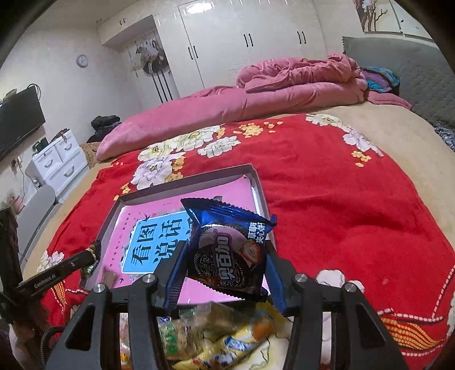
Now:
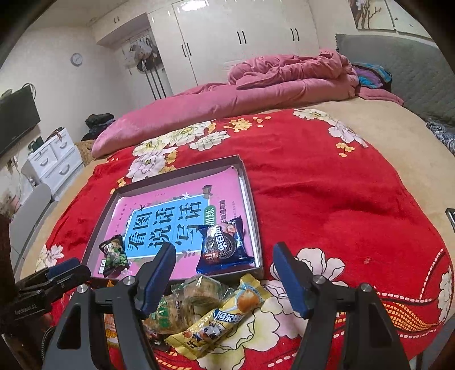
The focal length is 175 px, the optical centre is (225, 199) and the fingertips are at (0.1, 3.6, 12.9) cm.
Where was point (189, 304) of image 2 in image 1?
[199, 330]
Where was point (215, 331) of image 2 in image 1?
[227, 359]
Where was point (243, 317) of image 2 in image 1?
[257, 345]
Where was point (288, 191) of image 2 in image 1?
[303, 204]
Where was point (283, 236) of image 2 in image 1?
[299, 254]
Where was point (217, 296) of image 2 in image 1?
[230, 323]
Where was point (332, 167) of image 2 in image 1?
[348, 178]
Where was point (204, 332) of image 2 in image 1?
[215, 360]
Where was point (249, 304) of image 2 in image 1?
[264, 331]
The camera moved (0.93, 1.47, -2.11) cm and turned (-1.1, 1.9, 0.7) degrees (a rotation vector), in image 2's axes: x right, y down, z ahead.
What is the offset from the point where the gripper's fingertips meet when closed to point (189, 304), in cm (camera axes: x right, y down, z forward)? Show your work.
Same point in image 1: (199, 330)
Lens distortion: too large to triangulate
Depth ~ 16.4 cm
Right of the camera ~ -3.9 cm
Down from the camera ~ 11.5 cm
From the fingertips = (right, down, depth) - fingertips = (-3.9, 11.5, 16.4) - (0.1, 3.6, 12.9) = (-4.0, 7.9, 3.5) cm
Between the fingers? no
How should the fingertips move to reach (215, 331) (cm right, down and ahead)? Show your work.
Same point in image 1: (227, 359)
Lens distortion: too large to triangulate
Depth ~ 13.3 cm
Right of the camera ~ -1.0 cm
Down from the camera ~ 12.7 cm
From the fingertips = (right, down, depth) - fingertips = (-1.0, 12.7, 13.3) - (0.1, 3.6, 12.9) = (-1.1, 9.1, 0.4) cm
Between the fingers? no
